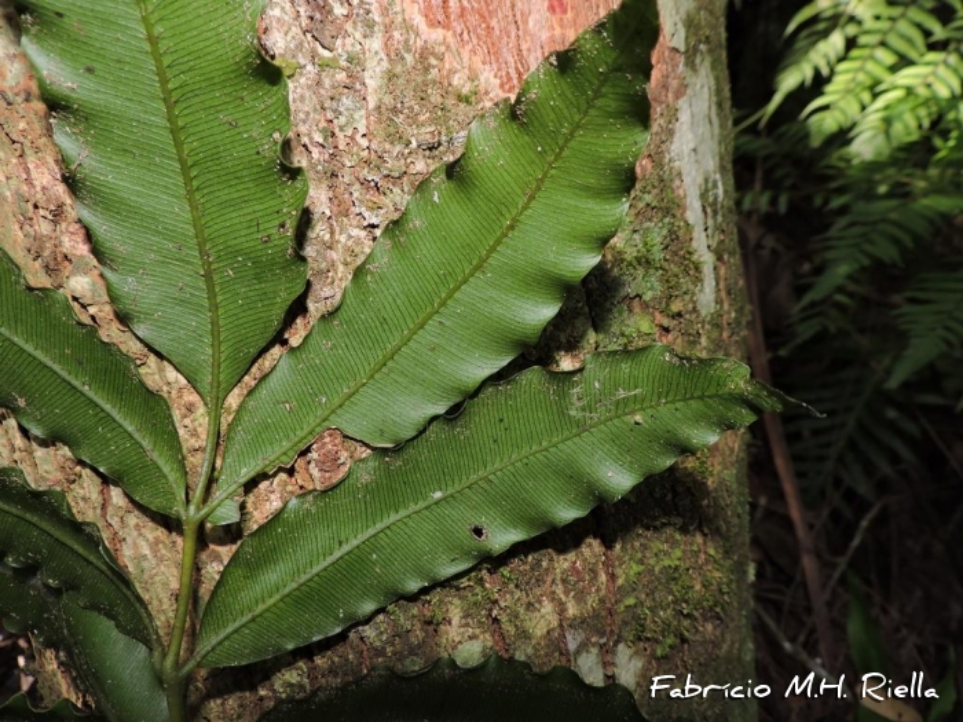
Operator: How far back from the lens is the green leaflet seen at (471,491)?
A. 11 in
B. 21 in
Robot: A.
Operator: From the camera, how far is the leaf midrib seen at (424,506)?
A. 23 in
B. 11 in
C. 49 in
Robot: B.
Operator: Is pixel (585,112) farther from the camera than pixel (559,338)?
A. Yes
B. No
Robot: B.
